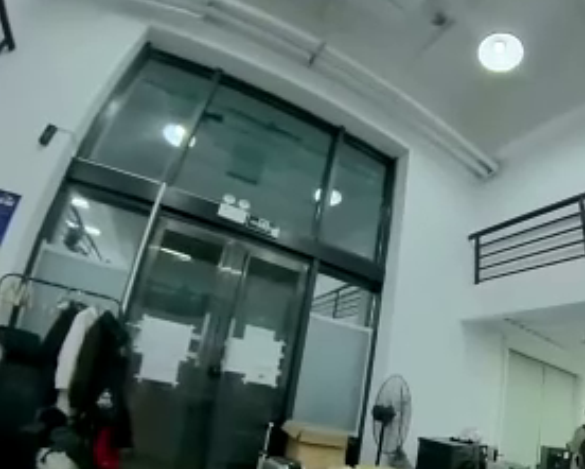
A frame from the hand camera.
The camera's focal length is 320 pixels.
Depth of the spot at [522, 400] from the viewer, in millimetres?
roughly 4085 mm

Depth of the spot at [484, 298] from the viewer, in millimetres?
roughly 3643 mm

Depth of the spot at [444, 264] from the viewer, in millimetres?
roughly 3991 mm

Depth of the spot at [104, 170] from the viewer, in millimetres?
roughly 2972 mm

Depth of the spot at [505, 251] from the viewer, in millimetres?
roughly 3792 mm

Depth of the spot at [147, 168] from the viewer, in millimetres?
roughly 3269 mm

